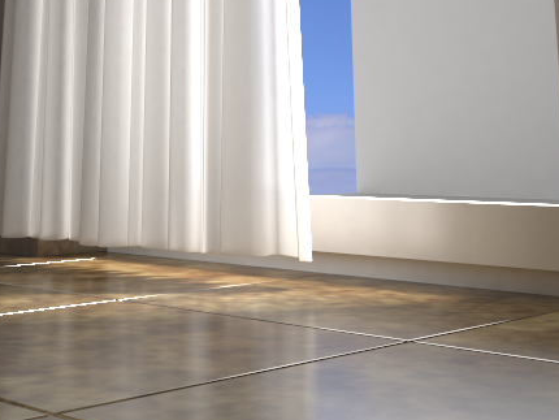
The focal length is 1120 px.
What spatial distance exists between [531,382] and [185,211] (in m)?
0.60

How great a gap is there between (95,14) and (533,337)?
2.25 feet

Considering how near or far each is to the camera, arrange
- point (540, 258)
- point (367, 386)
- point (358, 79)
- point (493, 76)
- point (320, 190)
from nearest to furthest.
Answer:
point (367, 386)
point (540, 258)
point (493, 76)
point (358, 79)
point (320, 190)

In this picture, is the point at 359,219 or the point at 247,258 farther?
the point at 247,258

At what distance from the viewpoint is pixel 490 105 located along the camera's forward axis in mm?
4027

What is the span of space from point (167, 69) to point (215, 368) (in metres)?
0.58

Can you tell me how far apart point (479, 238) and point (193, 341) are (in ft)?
1.38

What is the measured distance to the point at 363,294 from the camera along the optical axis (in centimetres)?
118

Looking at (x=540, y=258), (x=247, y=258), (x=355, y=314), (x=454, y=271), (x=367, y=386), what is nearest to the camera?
(x=367, y=386)

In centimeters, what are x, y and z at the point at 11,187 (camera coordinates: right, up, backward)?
(-34, 3, -147)

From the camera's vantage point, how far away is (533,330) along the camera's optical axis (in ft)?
3.17

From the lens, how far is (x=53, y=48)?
142 cm

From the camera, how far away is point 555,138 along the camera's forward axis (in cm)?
388

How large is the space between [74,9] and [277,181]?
0.37 metres

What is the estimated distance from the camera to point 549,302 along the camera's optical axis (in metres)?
1.14

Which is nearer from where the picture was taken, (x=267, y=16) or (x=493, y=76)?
(x=267, y=16)

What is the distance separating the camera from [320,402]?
0.70 meters

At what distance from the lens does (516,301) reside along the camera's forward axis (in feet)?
3.75

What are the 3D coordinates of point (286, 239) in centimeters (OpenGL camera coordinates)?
(1, -3, -125)

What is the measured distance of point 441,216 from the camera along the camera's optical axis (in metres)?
1.24

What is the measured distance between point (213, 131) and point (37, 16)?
366mm

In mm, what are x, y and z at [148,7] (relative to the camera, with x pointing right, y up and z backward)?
(-152, 231, -1308)

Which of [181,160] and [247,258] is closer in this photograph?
[181,160]
